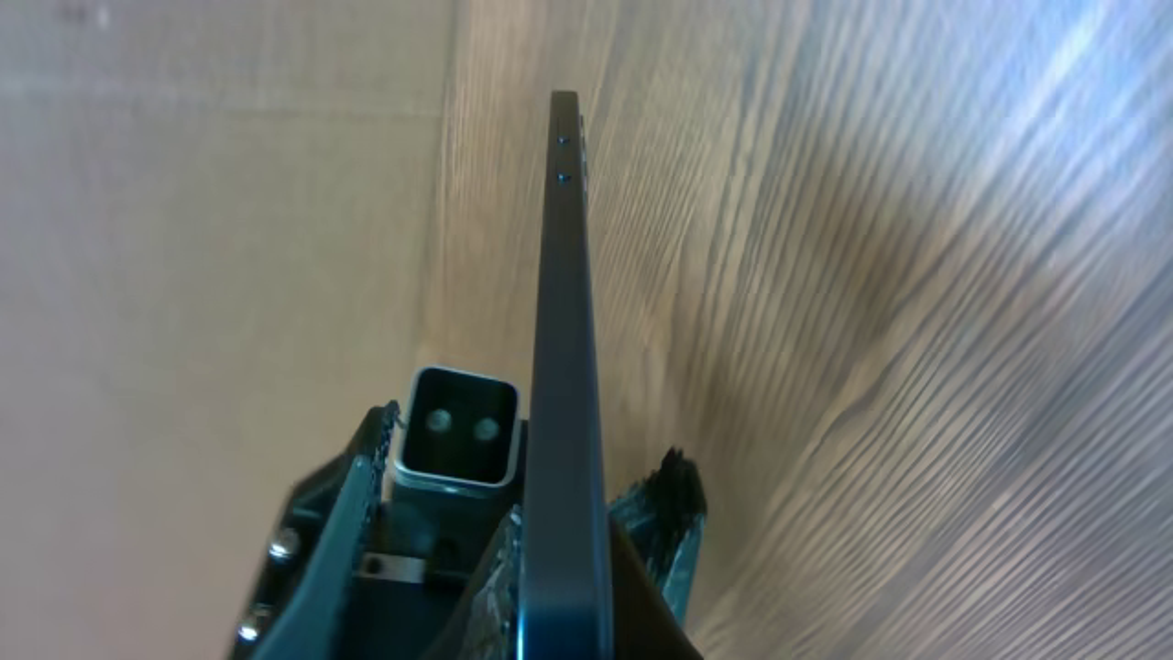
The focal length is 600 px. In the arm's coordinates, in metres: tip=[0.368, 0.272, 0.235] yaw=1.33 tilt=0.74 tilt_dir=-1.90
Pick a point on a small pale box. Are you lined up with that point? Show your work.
Small pale box: at (459, 431)
Where the gripper would land if it went straight down: (956, 261)
Offset right in the picture ≈ -0.106 m
Offset up in the picture ≈ -0.046 m
Picture right, in the arm's axes = (cos(yaw), sin(yaw)) = (cos(1.33), sin(1.33)) = (0.238, 0.971)
Picture up, in the arm's axes = (-sin(yaw), cos(yaw)) = (-0.971, 0.238)
Move = offset right * picture right + offset up * picture up = -0.106 * (0.238, 0.971) + (-0.046) * (-0.971, 0.238) = (0.019, -0.114) m
New position = tip + move = (0.368, 0.272) + (0.019, -0.114) = (0.387, 0.158) m
Length of the move = sqrt(0.019^2 + (-0.114)^2) = 0.116 m
Lined up (within 0.02 m)? 0.116 >= 0.02, so no
